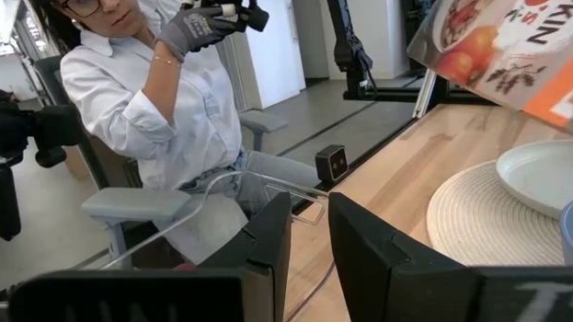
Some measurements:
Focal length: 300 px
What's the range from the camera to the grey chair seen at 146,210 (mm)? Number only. 518
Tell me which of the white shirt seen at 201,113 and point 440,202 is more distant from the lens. white shirt seen at 201,113
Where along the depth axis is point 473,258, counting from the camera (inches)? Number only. 11.6
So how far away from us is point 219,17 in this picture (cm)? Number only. 49.2
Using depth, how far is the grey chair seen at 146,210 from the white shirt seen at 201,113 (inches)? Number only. 10.0
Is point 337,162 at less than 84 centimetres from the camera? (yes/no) yes
